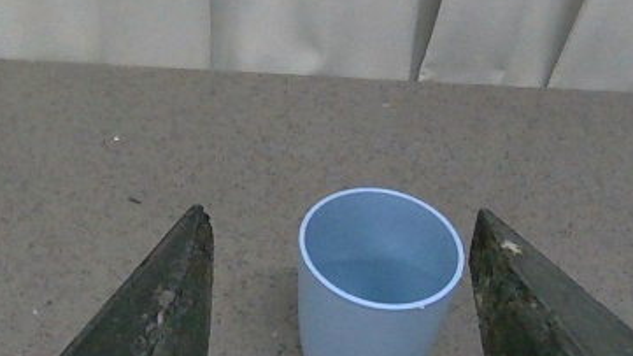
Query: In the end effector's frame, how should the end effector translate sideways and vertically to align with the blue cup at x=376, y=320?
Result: 1.5 in to the right, 6.7 in down
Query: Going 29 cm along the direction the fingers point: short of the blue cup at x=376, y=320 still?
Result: No
